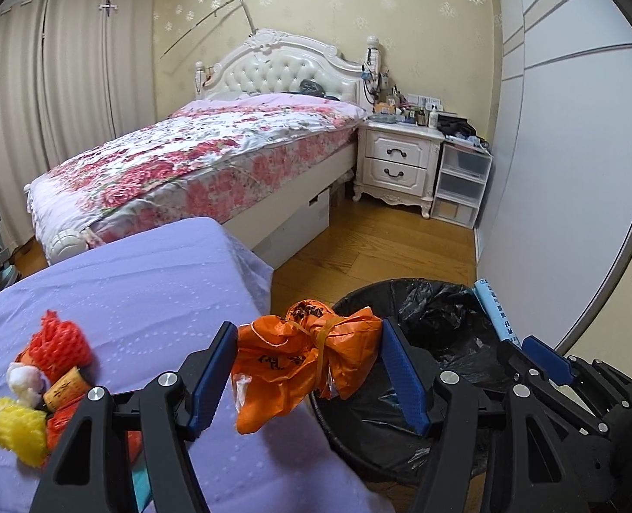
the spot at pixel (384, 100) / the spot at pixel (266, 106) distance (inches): 33
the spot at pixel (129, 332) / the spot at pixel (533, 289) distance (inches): 31
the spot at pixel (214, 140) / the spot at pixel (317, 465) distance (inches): 35
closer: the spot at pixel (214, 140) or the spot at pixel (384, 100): spot at pixel (214, 140)
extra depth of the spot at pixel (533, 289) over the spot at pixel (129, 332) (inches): 12
